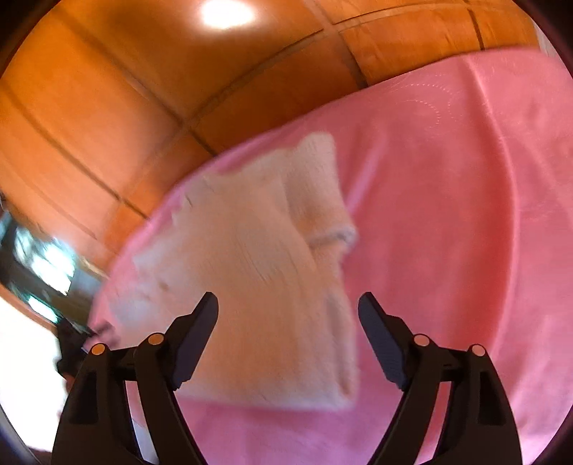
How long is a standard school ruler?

A standard school ruler is about 30 centimetres long.

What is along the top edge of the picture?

It is a shiny brown padded surface that looks like a headboard.

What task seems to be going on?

The gripper seems to be handling or folding a piece of cloth on a bed.

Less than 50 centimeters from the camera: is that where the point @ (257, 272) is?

Yes

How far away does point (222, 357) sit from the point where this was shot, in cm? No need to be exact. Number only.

20

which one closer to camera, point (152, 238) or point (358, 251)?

point (358, 251)

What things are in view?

Beige cloth, pink sheet, shiny brown padded panel, black gripper fingers

